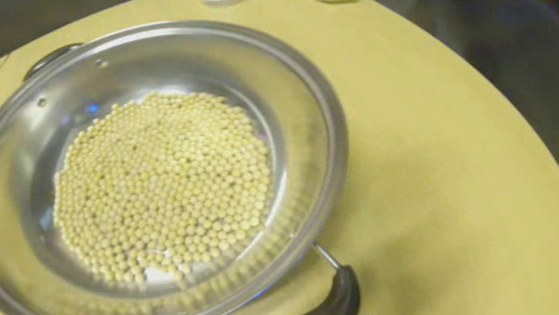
The pot seen at column 151, row 181 appears at a camera distance of 9.5in.
Along the camera's viewing axis, the spot at column 411, row 159 is 10.4in out.
Depth-wise, of the spot at column 192, row 140 and the spot at column 354, row 269, the nearer is the spot at column 354, row 269.
In camera coordinates, the spot at column 275, row 58 has a depth of 9.4in.
As the crow flies, the pot seen at column 151, row 181 to the spot at column 354, row 269 is 6.8in.
Of the two, the spot at column 24, row 238 and the spot at column 194, row 146, the farther is the spot at column 194, row 146.
From the lens, the spot at column 89, row 10 is about 19.2in away.
